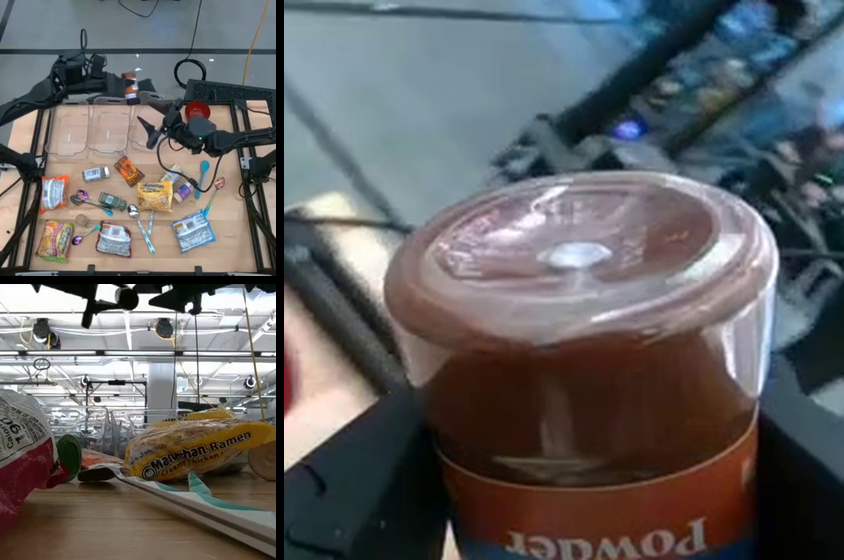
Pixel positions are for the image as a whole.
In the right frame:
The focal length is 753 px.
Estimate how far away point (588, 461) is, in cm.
7.5
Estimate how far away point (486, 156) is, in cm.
349.2
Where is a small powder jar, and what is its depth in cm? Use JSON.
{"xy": [585, 403], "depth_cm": 7.3}
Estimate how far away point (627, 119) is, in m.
1.064
